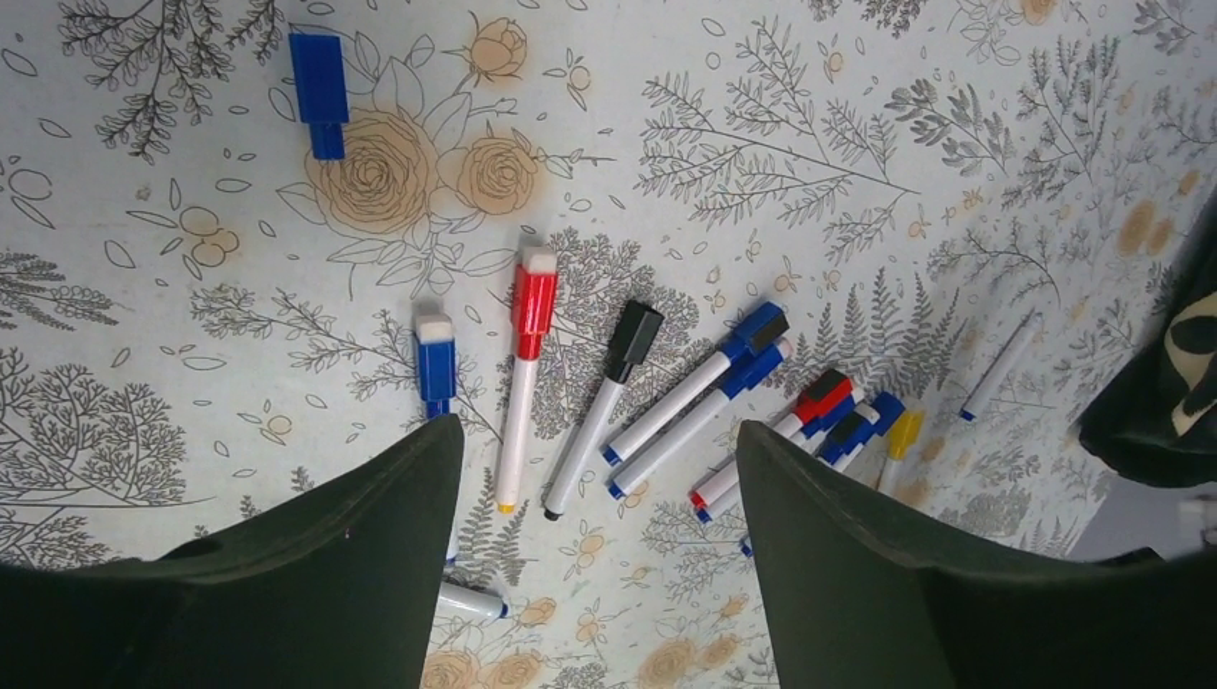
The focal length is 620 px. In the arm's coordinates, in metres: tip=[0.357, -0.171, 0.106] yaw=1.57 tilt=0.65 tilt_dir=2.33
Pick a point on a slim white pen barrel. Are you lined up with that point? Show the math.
Slim white pen barrel: at (584, 445)
Where the gripper would land if lowered vertically: (477, 301)
Error right in the picture ≈ 0.039 m
Error up in the picture ≈ -0.070 m
Picture right, in the arm's axes = (cos(yaw), sin(yaw)) = (cos(1.57), sin(1.57)) = (0.001, 1.000)
Picture up, in the arm's axes = (-sin(yaw), cos(yaw)) = (-1.000, 0.001)
Move = error right · picture right + error up · picture up = 0.039 · (0.001, 1.000) + (-0.070) · (-1.000, 0.001) = (0.070, 0.039) m
New position = tip + move = (0.357, -0.171) + (0.070, 0.039) = (0.427, -0.132) m
Distance to move = √(0.070² + 0.039²) = 0.080 m
Lined up (within 0.02 m)? 0.080 ≥ 0.02, so no
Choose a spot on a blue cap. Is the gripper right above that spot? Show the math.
Blue cap: at (315, 49)
Where the gripper would land if lowered vertically: (477, 301)
Error right in the picture ≈ -0.041 m
Error up in the picture ≈ 0.084 m
Picture right, in the arm's axes = (cos(yaw), sin(yaw)) = (cos(1.57), sin(1.57)) = (0.001, 1.000)
Picture up, in the arm's axes = (-sin(yaw), cos(yaw)) = (-1.000, 0.001)
Move = error right · picture right + error up · picture up = -0.041 · (0.001, 1.000) + 0.084 · (-1.000, 0.001) = (-0.084, -0.041) m
New position = tip + move = (0.357, -0.171) + (-0.084, -0.041) = (0.273, -0.212) m
Distance to move = √((-0.084)² + (-0.041)²) = 0.093 m
Lined up (within 0.02 m)? 0.093 ≥ 0.02, so no
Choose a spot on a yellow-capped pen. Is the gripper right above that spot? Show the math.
Yellow-capped pen: at (906, 429)
Where the gripper would land if lowered vertically: (477, 301)
Error right in the picture ≈ 0.250 m
Error up in the picture ≈ -0.121 m
Picture right, in the arm's axes = (cos(yaw), sin(yaw)) = (cos(1.57), sin(1.57)) = (0.001, 1.000)
Picture up, in the arm's axes = (-sin(yaw), cos(yaw)) = (-1.000, 0.001)
Move = error right · picture right + error up · picture up = 0.250 · (0.001, 1.000) + (-0.121) · (-1.000, 0.001) = (0.121, 0.250) m
New position = tip + move = (0.357, -0.171) + (0.121, 0.250) = (0.478, 0.079) m
Distance to move = √(0.121² + 0.250²) = 0.278 m
Lined up (within 0.02 m)? 0.278 ≥ 0.02, so no
